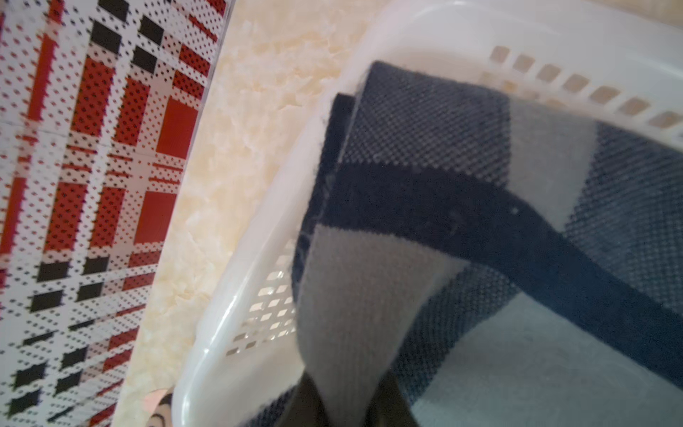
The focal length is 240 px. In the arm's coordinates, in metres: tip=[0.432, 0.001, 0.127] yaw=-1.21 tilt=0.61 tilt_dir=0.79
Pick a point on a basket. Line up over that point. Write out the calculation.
Basket: at (575, 55)
Where the gripper would land: (380, 283)
Offset right in the picture ~ 0.086 m
Offset up in the picture ~ 0.102 m
Picture right, in the arm's axes = (cos(yaw), sin(yaw)) = (cos(-1.21), sin(-1.21)) = (0.353, -0.936)
Picture up, in the arm's axes = (-sin(yaw), cos(yaw)) = (0.936, 0.353)
Move = offset right * picture right + offset up * picture up = 0.086 * (0.353, -0.936) + 0.102 * (0.936, 0.353) = (0.126, -0.044) m
Target = tip + move = (0.432, 0.001) + (0.126, -0.044) = (0.558, -0.043) m
Distance to move = sqrt(0.126**2 + (-0.044)**2) = 0.133 m
Lined up before moving (within 0.02 m)? 0.133 >= 0.02, so no
